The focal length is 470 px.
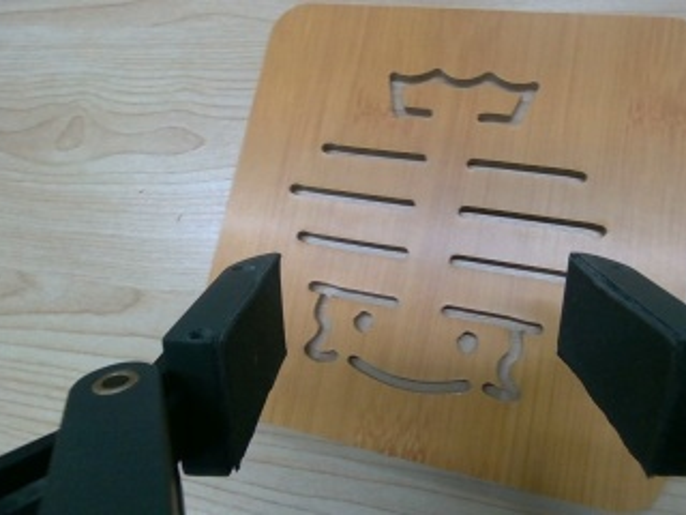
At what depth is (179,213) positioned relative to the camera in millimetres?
170

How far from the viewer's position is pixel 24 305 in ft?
0.599

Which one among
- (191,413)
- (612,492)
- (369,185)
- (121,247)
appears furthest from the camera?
(121,247)

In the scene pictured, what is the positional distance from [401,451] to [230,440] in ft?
0.244

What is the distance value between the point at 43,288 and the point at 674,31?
0.749ft

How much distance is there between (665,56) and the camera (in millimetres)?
129

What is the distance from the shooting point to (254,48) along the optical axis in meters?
0.173

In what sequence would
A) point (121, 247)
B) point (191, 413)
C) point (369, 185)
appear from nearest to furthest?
1. point (191, 413)
2. point (369, 185)
3. point (121, 247)

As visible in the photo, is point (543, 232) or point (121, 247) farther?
point (121, 247)

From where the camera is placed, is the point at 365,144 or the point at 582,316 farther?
the point at 365,144

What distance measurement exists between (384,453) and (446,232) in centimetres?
6.7

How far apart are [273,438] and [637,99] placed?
0.490 feet

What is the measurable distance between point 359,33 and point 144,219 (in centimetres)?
10.0

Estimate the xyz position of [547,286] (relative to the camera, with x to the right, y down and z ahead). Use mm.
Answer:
(59, 8, 129)

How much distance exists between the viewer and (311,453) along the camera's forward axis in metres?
0.141

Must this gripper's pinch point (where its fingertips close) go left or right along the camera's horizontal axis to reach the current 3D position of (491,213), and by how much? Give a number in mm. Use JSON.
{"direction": "right", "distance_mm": 26}

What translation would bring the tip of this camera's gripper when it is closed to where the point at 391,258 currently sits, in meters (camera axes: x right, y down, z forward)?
(-0.004, -0.006, 0.033)

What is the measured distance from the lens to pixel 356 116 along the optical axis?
15.5 centimetres

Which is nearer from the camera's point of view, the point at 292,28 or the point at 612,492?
the point at 612,492

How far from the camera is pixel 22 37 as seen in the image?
20.9cm

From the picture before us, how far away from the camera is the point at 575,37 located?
137mm

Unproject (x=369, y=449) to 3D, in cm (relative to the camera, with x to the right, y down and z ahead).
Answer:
(0.8, 5.6, 13.5)

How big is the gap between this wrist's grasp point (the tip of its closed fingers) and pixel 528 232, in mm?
44

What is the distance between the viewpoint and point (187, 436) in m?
0.073

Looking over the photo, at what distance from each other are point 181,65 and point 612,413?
180 mm

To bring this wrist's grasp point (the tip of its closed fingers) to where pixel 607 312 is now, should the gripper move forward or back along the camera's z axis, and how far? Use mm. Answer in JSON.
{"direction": "back", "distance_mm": 34}

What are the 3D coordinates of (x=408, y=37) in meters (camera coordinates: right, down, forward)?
(0.022, -0.073, 0.153)
